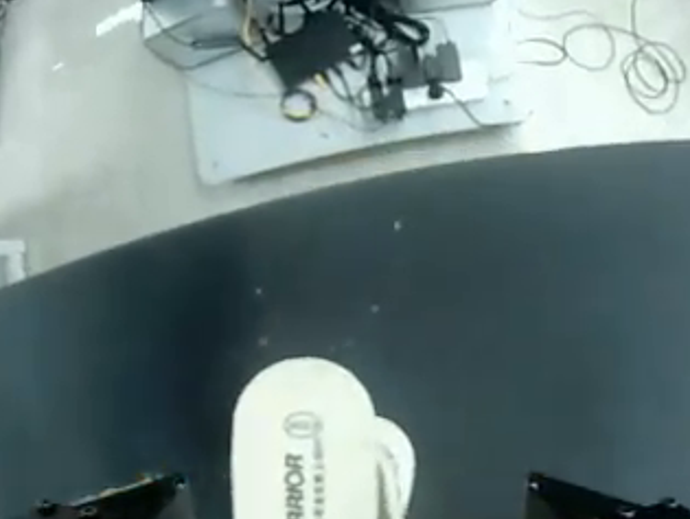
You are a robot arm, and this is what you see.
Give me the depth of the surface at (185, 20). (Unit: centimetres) around 84.3 centimetres
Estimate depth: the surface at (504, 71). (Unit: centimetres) around 95.3 centimetres
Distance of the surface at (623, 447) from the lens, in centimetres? around 31.6 centimetres
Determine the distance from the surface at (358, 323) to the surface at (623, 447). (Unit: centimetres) around 25.2 centimetres
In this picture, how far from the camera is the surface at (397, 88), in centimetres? around 95.8 centimetres
